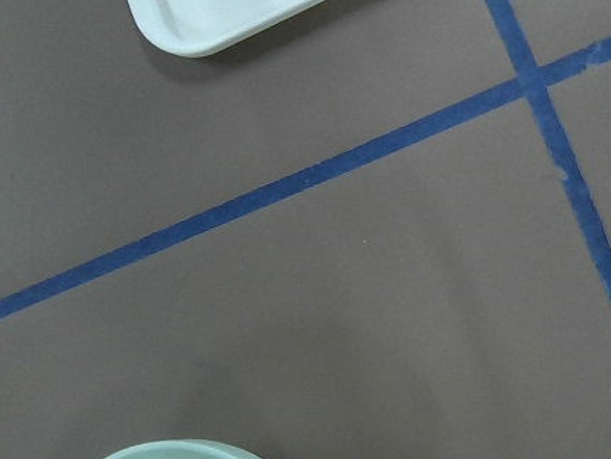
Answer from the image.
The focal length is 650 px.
The estimated distance from the surface at (x=73, y=249) to the surface at (x=411, y=269) is 7.1 in.
From the lens, the surface at (x=164, y=359) is about 13.2 in away.
In this image, the depth of the surface at (x=411, y=269) is roughly 12.1 in.
The distance between the camera and the surface at (x=73, y=249) comes out to 13.8 in.
The distance between the camera and the surface at (x=172, y=248) comes out to 13.3 in.
